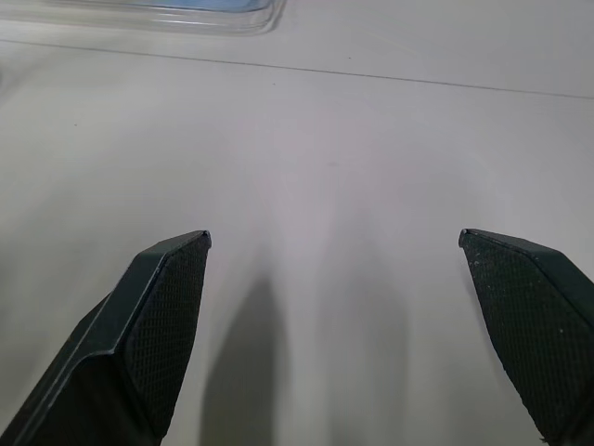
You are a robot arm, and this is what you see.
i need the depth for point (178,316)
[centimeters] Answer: 7.6
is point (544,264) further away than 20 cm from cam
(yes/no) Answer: No.
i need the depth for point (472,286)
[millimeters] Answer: 121
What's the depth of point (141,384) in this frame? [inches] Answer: 2.4
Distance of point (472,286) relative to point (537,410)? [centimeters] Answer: 5.6
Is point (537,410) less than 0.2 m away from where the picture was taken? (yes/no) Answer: Yes.
